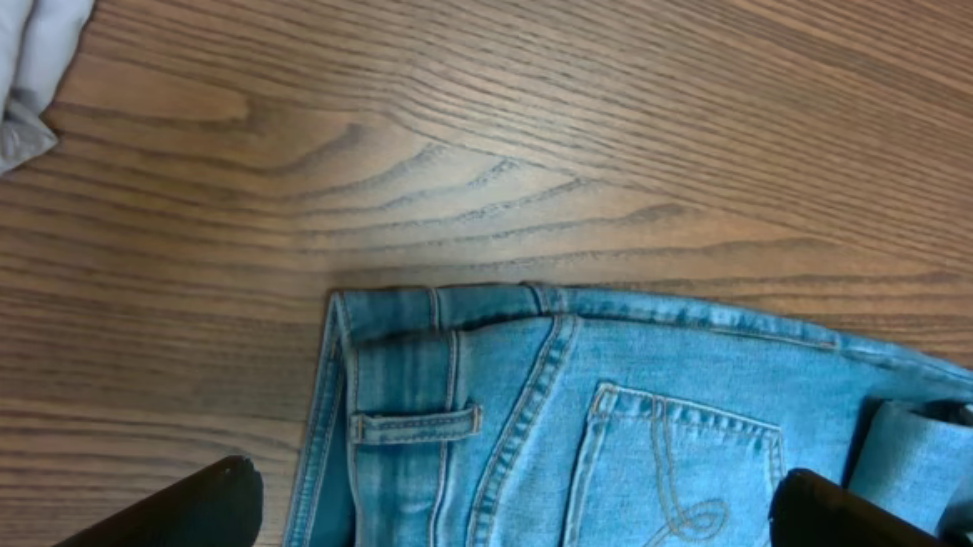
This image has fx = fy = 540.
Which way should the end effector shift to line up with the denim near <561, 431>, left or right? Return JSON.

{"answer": "right"}

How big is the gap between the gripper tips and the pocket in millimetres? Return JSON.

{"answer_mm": 188}

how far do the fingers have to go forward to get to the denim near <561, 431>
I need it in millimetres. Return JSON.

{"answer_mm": 108}

